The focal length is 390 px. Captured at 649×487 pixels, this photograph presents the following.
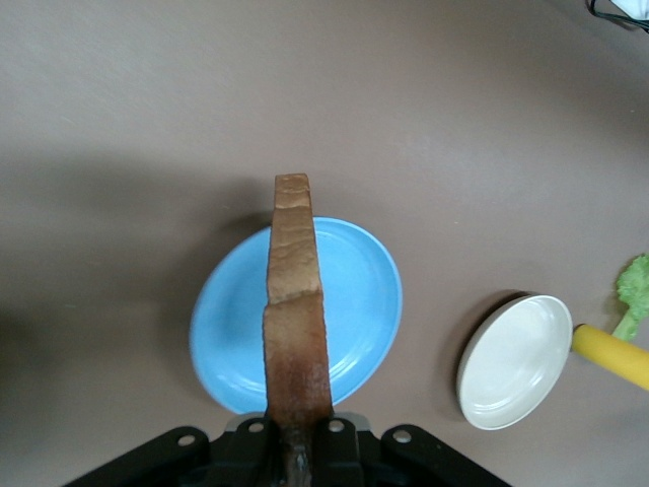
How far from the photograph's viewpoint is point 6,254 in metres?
0.26

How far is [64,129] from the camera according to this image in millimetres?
258

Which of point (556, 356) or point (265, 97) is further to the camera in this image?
point (556, 356)

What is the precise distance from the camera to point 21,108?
0.25 metres

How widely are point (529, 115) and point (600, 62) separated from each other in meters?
0.12

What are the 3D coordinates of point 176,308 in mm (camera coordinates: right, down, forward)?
(-125, 51, 325)

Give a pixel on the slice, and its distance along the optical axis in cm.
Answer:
(296, 315), 11.4 cm

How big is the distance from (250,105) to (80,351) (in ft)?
0.76

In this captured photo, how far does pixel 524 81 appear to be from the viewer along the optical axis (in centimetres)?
41.7

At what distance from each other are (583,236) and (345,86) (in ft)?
1.37

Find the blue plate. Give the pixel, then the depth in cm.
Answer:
[350, 304], 39.5 cm

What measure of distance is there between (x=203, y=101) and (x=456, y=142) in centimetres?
25.1

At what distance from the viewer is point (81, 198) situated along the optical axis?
0.898ft

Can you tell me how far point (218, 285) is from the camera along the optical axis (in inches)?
12.61

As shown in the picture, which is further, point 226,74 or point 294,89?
point 294,89

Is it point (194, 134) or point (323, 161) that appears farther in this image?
point (323, 161)

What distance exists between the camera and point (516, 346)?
53.4cm

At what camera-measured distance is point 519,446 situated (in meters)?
0.63

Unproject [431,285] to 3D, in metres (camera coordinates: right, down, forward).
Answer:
(0.117, 0.042, 0.443)
